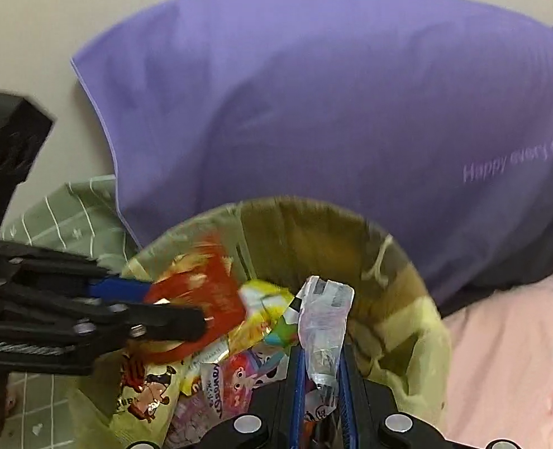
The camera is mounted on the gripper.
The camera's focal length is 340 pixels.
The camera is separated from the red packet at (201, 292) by 0.195 m.
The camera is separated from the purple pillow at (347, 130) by 0.360 m.
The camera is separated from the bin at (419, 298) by 0.146 m.
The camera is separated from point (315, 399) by 0.102 m.
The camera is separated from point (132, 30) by 0.326 m.
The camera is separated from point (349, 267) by 0.210 m.
